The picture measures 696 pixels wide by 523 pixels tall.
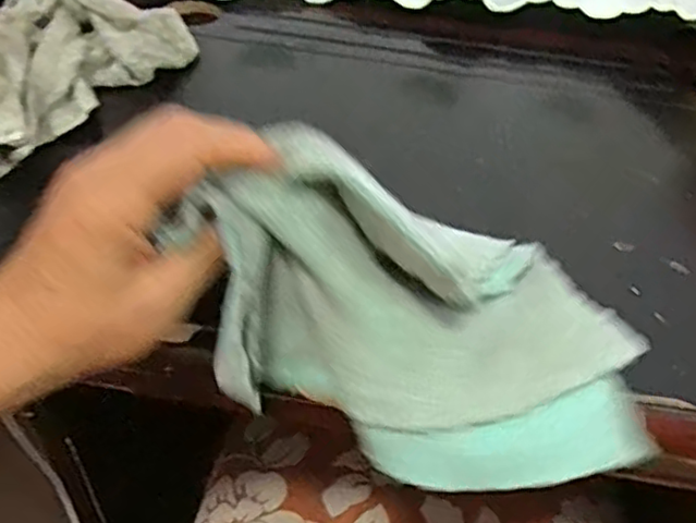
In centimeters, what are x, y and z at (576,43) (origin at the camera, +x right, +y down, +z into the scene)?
(19.5, -18.4, 61.3)

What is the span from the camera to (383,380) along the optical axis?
0.948 feet

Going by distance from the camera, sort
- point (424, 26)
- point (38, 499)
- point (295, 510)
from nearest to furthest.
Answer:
1. point (295, 510)
2. point (424, 26)
3. point (38, 499)

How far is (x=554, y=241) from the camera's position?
64.3cm

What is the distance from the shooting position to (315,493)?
1.939 feet

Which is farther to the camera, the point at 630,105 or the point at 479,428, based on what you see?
the point at 630,105

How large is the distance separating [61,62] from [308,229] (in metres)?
0.28

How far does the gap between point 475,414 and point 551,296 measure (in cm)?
9.3

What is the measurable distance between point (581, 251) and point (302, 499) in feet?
1.10

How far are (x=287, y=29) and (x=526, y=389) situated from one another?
0.44 meters

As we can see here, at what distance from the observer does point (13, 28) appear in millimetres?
490

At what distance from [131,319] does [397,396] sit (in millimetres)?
109

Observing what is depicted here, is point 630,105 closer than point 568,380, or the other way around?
point 568,380

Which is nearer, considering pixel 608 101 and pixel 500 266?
pixel 500 266

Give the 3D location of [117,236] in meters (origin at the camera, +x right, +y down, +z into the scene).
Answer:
(-0.085, -0.008, 0.270)

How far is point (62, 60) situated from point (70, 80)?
0.045 ft

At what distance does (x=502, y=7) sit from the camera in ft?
2.02

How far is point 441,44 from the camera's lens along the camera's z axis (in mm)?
644

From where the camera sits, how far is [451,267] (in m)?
0.26

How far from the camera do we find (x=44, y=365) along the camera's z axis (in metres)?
0.27

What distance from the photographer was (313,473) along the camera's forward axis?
1.981 ft

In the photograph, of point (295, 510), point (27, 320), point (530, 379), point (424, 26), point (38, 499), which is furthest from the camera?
point (38, 499)

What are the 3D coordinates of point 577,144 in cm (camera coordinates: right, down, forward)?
(20.3, -10.2, 62.6)
